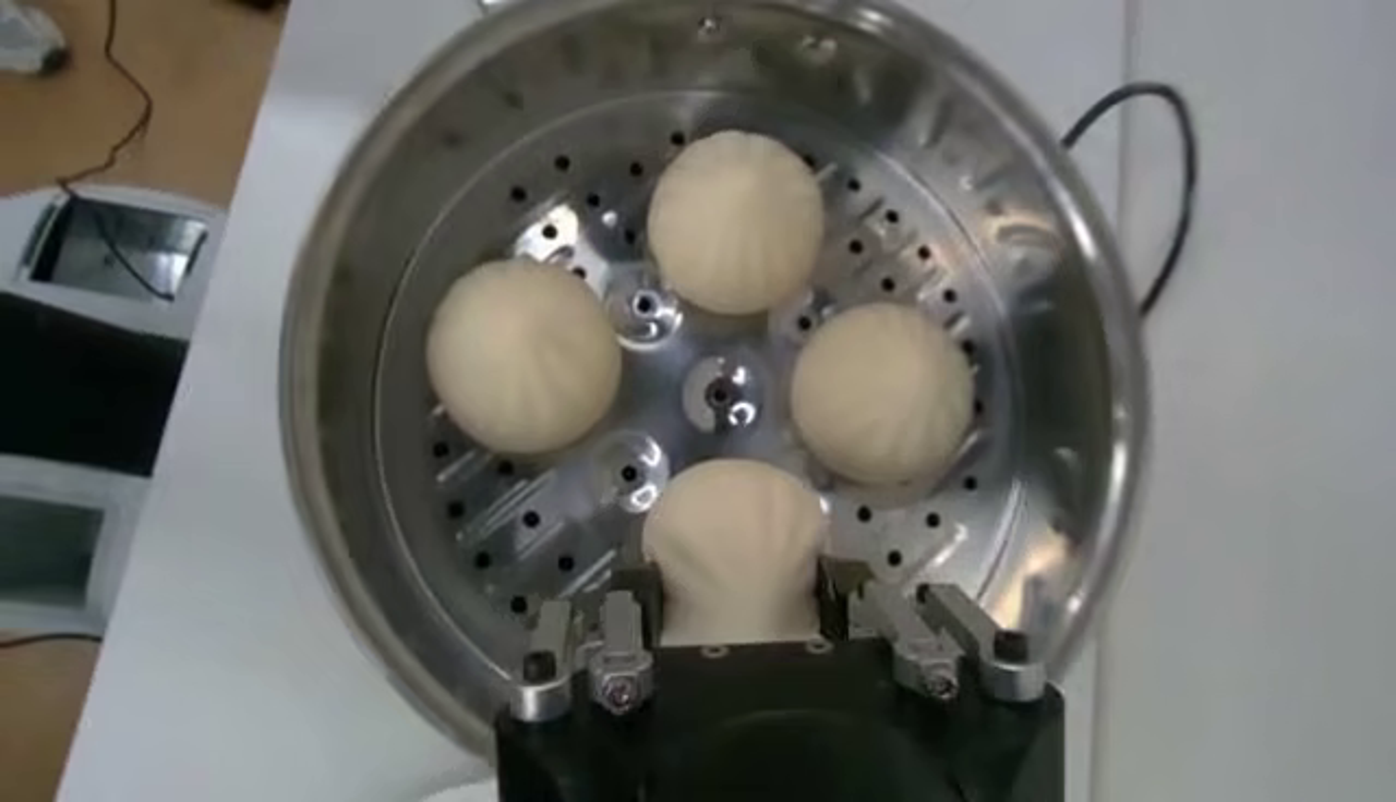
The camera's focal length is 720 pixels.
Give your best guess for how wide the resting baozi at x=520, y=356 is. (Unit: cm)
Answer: 7.4 cm
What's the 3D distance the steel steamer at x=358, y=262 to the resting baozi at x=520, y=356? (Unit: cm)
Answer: 6.5 cm
